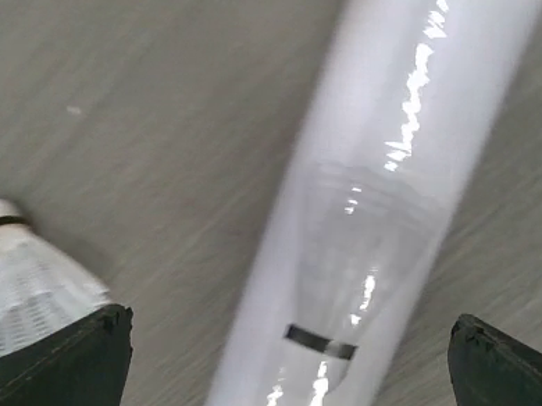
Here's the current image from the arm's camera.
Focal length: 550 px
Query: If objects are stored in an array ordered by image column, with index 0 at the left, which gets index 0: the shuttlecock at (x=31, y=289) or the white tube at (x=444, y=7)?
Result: the shuttlecock
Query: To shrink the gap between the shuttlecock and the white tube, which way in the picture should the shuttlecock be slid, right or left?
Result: right
